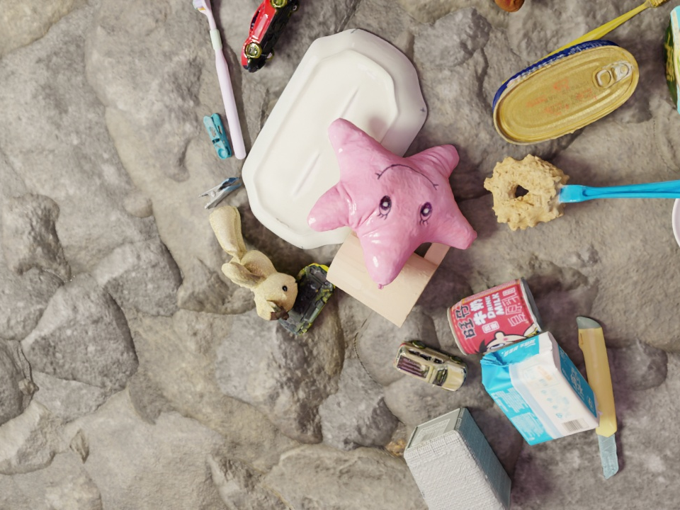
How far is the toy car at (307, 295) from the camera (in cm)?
80.5
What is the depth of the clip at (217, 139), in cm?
78.4
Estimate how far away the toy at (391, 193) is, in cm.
70.2
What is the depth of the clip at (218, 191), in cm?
79.9
